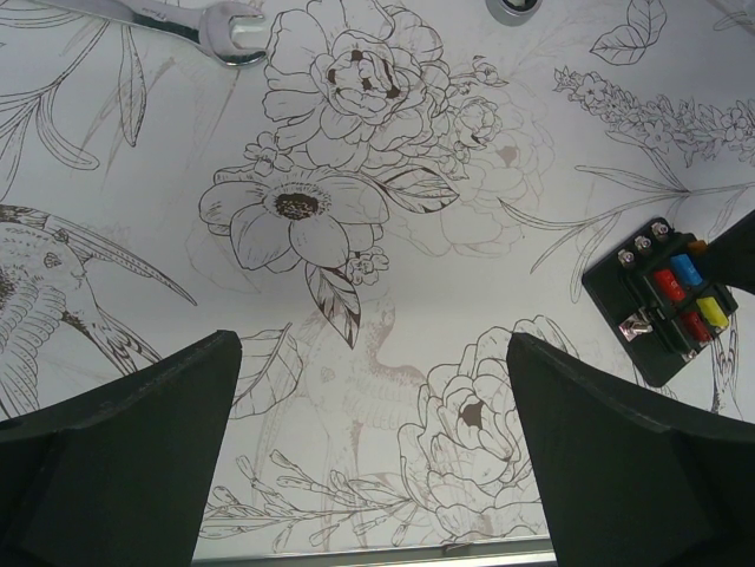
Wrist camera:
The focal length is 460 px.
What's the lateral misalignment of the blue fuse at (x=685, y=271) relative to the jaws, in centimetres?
right by 18.5
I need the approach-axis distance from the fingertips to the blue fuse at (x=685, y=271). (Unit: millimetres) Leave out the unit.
94
